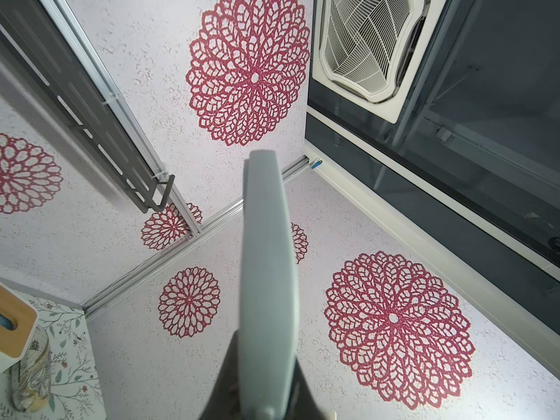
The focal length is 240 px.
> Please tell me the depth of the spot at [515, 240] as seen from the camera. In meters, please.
1.665 meters.
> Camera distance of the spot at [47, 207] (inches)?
19.2 inches.
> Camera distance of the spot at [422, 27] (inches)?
57.4 inches.
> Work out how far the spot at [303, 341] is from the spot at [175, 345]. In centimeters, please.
38.1 centimeters.
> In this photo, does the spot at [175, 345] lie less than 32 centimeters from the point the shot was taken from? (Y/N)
N.
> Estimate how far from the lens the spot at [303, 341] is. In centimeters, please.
68.5 centimeters.
